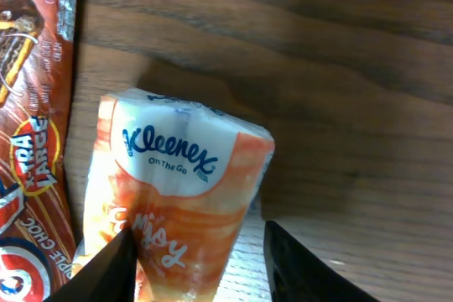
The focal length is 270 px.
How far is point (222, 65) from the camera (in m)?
0.098
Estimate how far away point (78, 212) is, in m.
0.117
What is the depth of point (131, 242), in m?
0.084
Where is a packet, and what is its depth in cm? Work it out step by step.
Pixel: (181, 156)
Edges: (90, 171), (238, 229)
Size in pixels = √((238 - 90)² + (229 - 171)²) = 159 px
Physical size ≈ 4.7 cm
Depth = focal length × physical size / size in pixels = 270 × 4.7 / 159 = 8.0 cm
